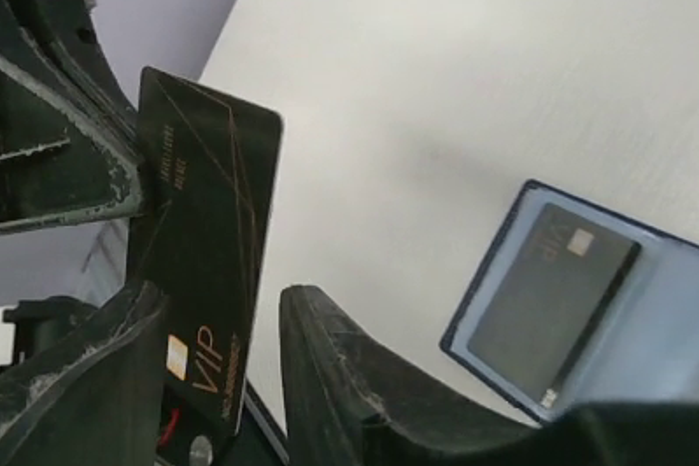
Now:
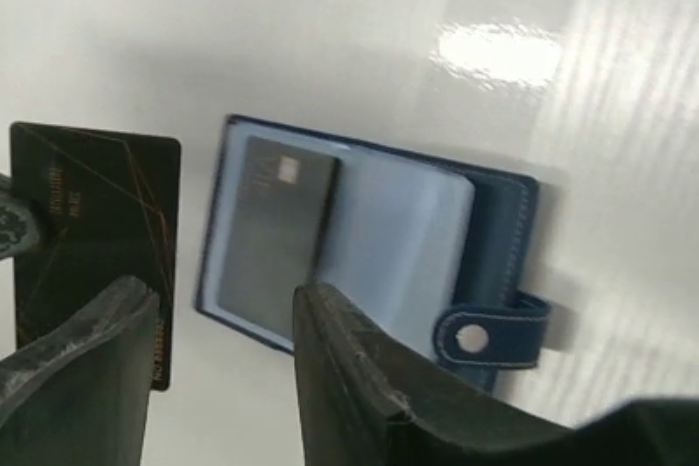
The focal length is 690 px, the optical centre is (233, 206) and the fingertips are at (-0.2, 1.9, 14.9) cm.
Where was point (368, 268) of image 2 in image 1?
[648, 350]
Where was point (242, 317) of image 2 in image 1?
[491, 368]
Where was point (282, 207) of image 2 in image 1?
[564, 275]
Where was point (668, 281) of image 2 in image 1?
out of view
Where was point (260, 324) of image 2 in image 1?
[508, 379]
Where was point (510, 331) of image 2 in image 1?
out of view
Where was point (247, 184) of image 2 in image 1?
[532, 246]
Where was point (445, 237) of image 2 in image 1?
out of view
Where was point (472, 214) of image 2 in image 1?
out of view
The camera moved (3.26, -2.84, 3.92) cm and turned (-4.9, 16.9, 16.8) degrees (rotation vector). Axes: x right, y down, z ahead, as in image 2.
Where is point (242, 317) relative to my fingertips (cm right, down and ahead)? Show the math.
In image 1: (491, 368)
Lens distortion: small
With the camera's turn undone = (491, 368) rotated by (4.9, -16.9, -16.8) degrees = (301, 252)
Parallax in y = 252 - 317 = -65 px
Pixels from centre = 252 - 206 = 46 px
Depth = (focal length * move down - pixels from centre * move ahead) / parallax = (690 * (-2.84) - 46 * 3.92) / (-65) = (-1959.6 - 180.32) / (-65) = -2139.92 / (-65) = 32.9 cm
Right of the camera = (x - centre x) * depth / focal length = (242 - 233) * 32.9 / 690 = 0.4 cm
Down from the camera = (y - centre y) * depth / focal length = (317 - 206) * 32.9 / 690 = 5.3 cm
Offset = (right, down, depth) - fingertips = (0.4, 5.3, 32.9) - (-0.2, 1.9, 14.9) = (0.6, 3.4, 18.0) cm
Would closing now pinch that exact spot? no
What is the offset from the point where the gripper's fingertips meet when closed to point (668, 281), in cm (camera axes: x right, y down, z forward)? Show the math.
In image 1: out of view, so can't triangulate
Depth by eye ~ 21.9 cm
Right of the camera ~ 14.0 cm
Down from the camera ~ 2.4 cm
Offset = (right, down, depth) - fingertips = (14.0, 2.4, 21.9) - (-0.2, 1.9, 14.9) = (14.2, 0.5, 7.0) cm
Would closing now pinch that exact spot? no
